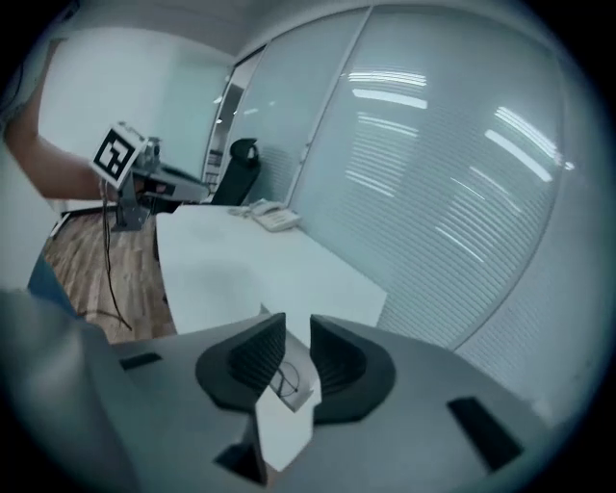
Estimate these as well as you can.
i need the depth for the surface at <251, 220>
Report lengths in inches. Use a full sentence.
The camera sees the surface at <251, 220> at a depth of 25.7 inches.
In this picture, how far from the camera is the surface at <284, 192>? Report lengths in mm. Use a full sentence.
From the lens, the surface at <284, 192> is about 856 millimeters away.
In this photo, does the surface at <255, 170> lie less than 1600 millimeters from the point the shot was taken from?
yes
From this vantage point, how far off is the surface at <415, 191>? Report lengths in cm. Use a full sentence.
The distance from the camera to the surface at <415, 191> is 44.9 centimeters.
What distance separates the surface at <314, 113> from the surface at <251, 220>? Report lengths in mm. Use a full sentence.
In the real scene, the surface at <314, 113> and the surface at <251, 220> are separated by 687 millimeters, point to point.
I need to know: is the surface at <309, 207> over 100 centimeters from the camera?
no
